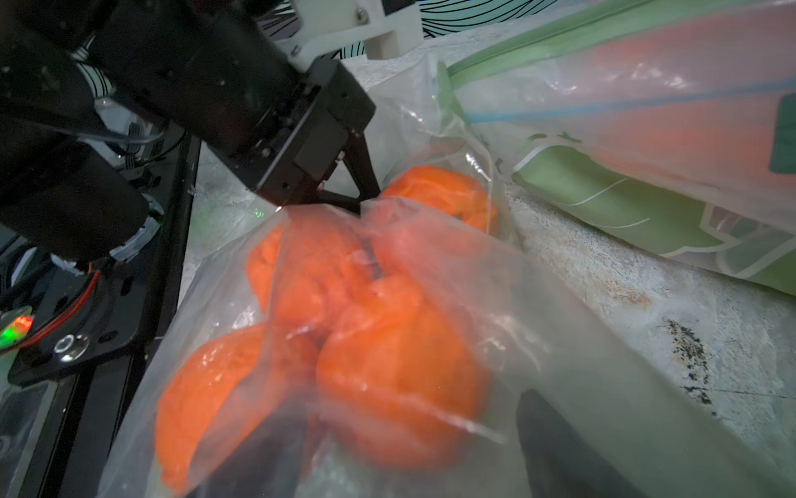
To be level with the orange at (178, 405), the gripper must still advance 7 mm.
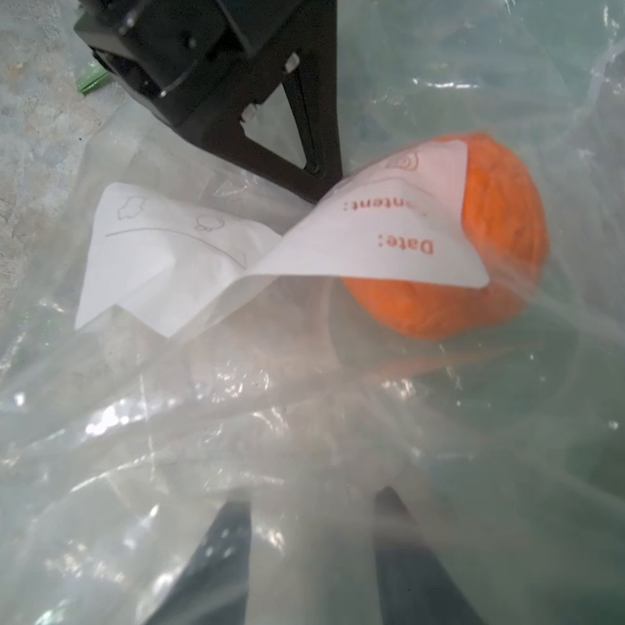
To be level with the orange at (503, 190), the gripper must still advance 41 mm.
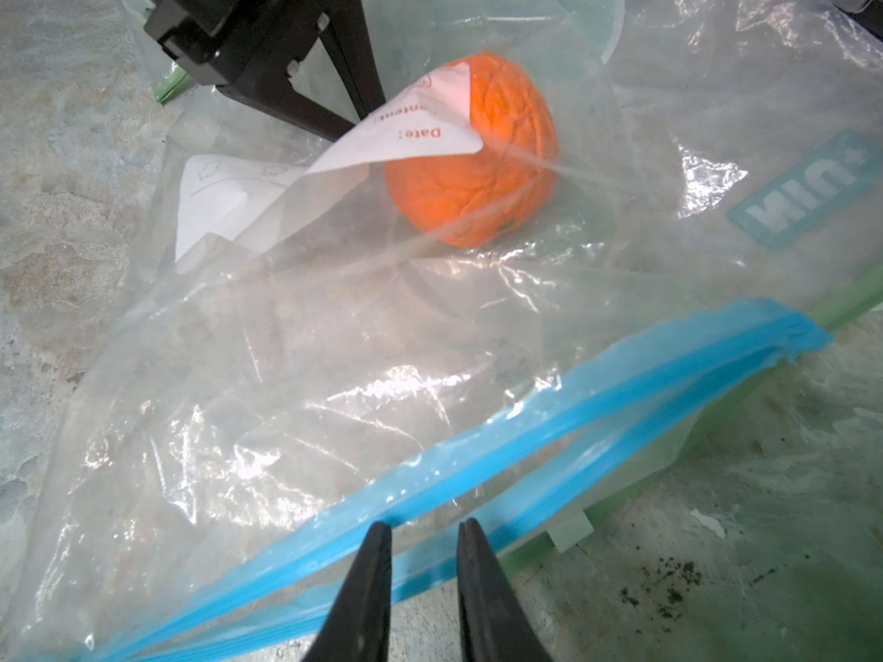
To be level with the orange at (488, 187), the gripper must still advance 80 mm.
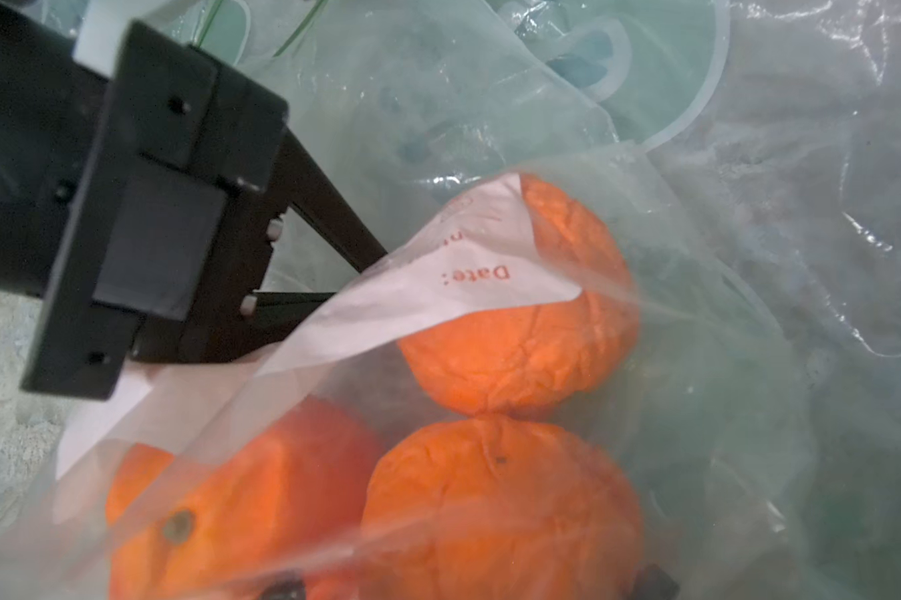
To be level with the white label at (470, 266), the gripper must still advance 38 mm.
